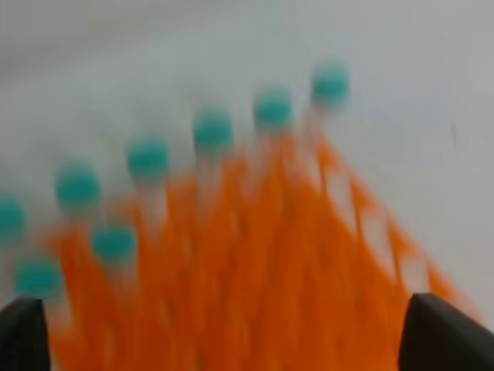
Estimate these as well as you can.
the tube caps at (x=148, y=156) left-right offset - Left 5.2 cm
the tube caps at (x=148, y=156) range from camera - 43.6 cm
